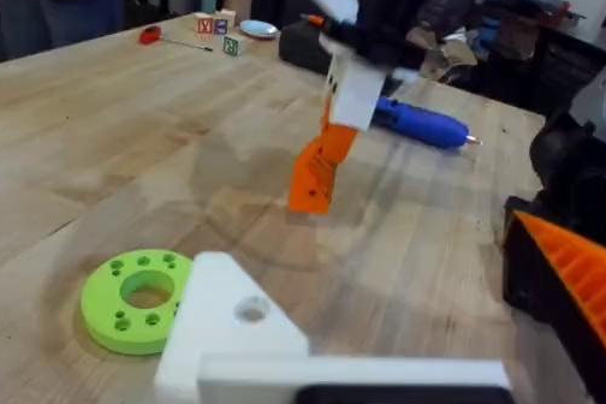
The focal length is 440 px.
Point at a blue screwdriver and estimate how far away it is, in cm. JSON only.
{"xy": [423, 124], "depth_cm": 65.4}
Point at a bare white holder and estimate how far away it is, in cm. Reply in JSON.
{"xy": [235, 331], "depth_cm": 10.0}
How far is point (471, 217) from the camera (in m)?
0.530
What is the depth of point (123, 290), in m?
0.326
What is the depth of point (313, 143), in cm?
40.6
